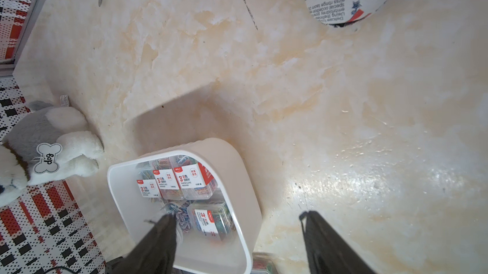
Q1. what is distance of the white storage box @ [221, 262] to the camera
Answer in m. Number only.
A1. 0.261

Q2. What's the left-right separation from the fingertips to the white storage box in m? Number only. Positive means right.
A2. -0.023

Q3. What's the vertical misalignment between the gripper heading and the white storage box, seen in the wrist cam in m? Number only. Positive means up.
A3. -0.189

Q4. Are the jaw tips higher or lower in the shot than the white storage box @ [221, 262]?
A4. higher

